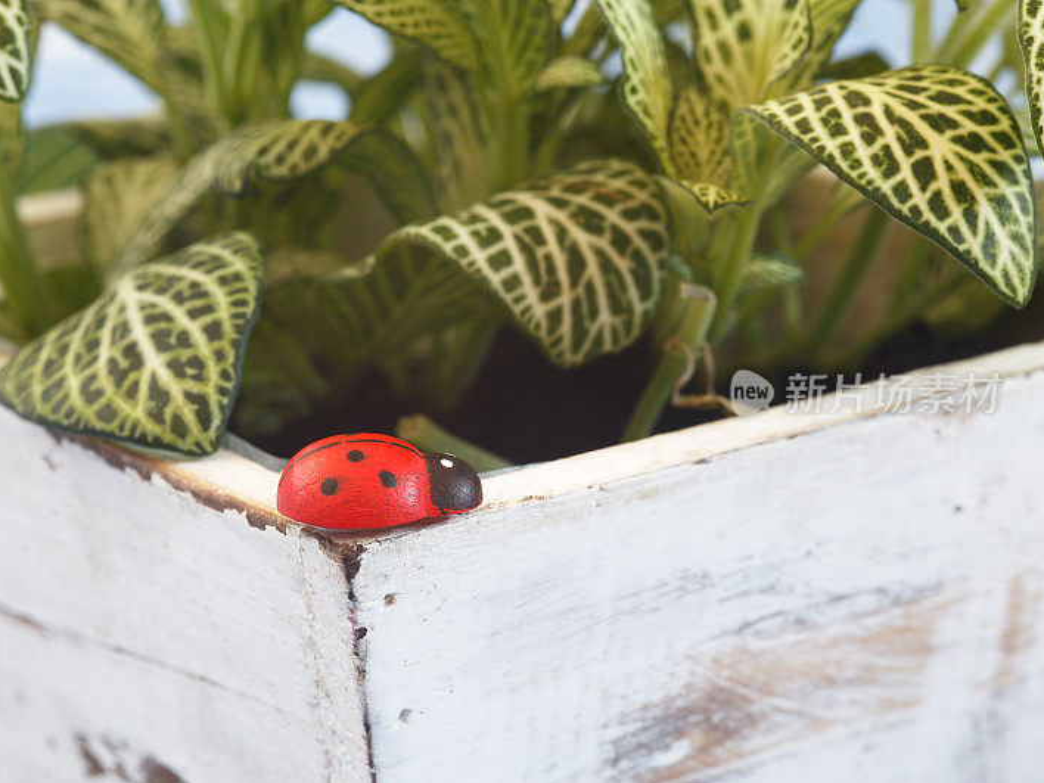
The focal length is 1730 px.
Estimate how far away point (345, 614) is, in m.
0.15
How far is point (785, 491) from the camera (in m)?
0.17
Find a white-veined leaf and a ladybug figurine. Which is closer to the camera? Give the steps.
White-veined leaf: at (280, 167), depth ≈ 18.2 cm
Ladybug figurine: at (373, 484), depth ≈ 14.8 cm
Comparison: 14.8 < 18.2
Closer to the camera: ladybug figurine
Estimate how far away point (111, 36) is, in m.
0.21
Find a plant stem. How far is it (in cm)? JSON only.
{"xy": [9, 241], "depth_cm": 20.8}
